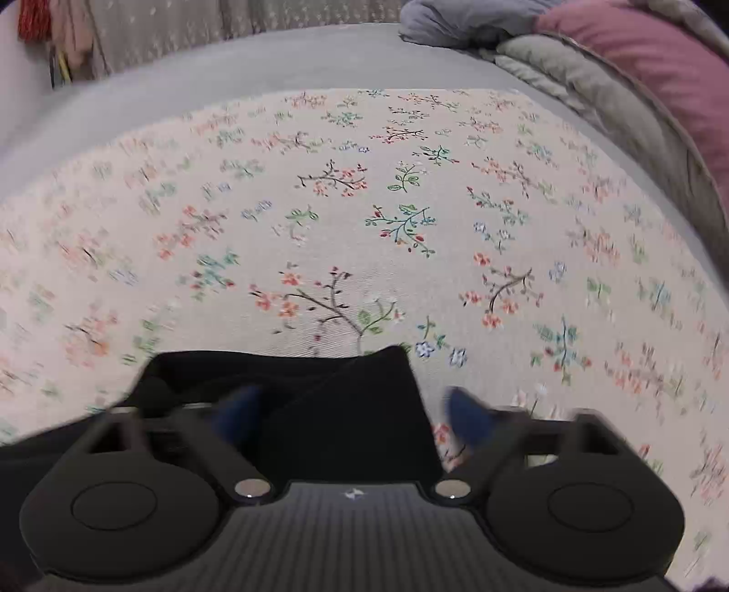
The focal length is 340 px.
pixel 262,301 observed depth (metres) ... 0.173
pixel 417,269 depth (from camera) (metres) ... 0.191
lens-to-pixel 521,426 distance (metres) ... 0.082
